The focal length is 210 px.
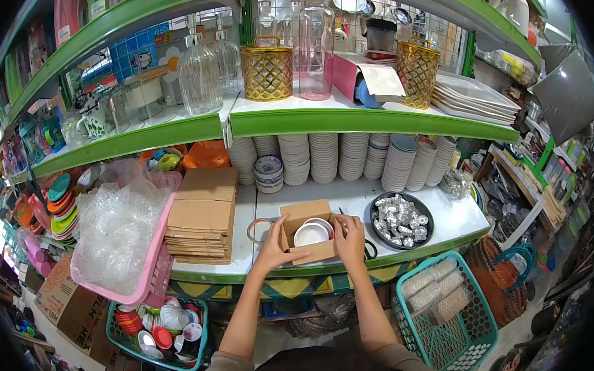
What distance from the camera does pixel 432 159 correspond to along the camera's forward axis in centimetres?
59.9

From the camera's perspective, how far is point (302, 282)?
592mm

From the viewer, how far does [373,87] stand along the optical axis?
0.303 meters

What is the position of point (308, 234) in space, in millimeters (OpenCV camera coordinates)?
(30, 123, 516)

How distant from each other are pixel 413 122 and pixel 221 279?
61.9 centimetres

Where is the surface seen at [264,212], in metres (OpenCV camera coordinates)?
(-0.097, 0.082, 0.631)

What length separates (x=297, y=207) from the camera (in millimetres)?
530

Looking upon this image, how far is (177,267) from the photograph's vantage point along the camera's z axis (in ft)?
1.578

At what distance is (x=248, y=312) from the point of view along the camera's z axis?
38.7 centimetres

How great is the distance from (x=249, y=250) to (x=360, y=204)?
0.371 metres

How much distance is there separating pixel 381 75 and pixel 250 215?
1.686 ft

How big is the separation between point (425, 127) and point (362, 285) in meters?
0.348

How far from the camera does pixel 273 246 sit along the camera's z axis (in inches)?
18.17

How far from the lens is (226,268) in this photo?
0.496 meters

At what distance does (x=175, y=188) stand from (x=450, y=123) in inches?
26.73

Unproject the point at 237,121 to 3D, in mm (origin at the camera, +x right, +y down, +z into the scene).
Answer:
(-102, -110, 338)

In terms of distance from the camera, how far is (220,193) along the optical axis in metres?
0.493
